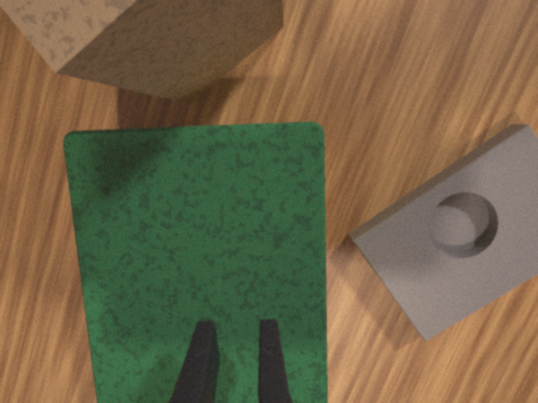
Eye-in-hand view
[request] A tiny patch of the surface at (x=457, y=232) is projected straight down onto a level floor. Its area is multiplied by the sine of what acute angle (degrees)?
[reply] 90 deg
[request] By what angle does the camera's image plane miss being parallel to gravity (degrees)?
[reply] 79 deg
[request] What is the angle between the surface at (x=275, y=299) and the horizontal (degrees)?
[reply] 0 deg
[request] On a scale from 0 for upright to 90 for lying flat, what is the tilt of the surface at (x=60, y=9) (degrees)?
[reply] 90 deg
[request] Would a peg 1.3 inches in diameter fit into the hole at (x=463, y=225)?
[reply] no
